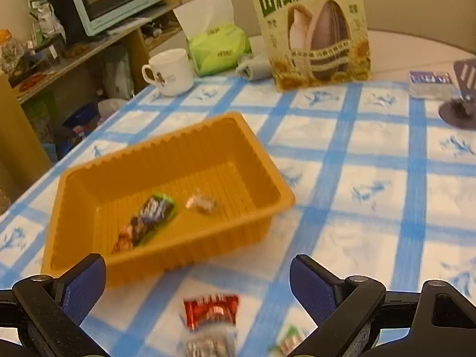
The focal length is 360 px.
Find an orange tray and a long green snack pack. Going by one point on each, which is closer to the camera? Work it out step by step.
Orange tray: at (83, 187), depth: about 50.9 cm
Long green snack pack: at (146, 219), depth: about 44.2 cm
Comparison: 44.2 < 50.9
Answer: long green snack pack
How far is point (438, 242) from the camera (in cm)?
31.5
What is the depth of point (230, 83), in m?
0.744
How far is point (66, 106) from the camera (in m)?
1.507
